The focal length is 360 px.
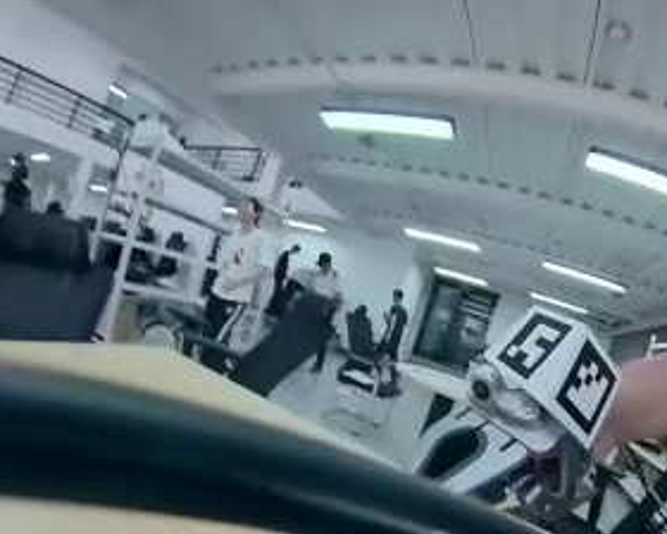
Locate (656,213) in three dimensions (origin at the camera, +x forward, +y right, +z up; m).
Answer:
(2.972, 3.208, 0.726)

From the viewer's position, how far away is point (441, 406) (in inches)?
79.43

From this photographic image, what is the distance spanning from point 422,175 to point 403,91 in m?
1.79

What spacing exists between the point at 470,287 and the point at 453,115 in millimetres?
2747

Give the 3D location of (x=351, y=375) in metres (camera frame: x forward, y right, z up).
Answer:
(3.138, 0.162, -0.974)

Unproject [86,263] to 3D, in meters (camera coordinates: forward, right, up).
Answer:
(1.110, -0.830, 0.047)

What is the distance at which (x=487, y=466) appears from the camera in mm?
198

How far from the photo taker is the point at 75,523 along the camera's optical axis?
23.1 centimetres

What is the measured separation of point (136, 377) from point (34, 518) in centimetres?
44.6

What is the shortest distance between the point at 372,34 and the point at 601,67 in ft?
4.96

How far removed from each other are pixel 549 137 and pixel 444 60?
111.1 centimetres

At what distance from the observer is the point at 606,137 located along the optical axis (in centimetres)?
243.3

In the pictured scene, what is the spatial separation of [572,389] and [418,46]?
283.5 cm

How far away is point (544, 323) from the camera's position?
0.799 feet

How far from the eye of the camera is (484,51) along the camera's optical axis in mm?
2250

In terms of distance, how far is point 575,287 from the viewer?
472.9cm

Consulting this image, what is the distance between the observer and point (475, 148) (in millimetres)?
3532

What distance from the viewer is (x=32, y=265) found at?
99.9 centimetres
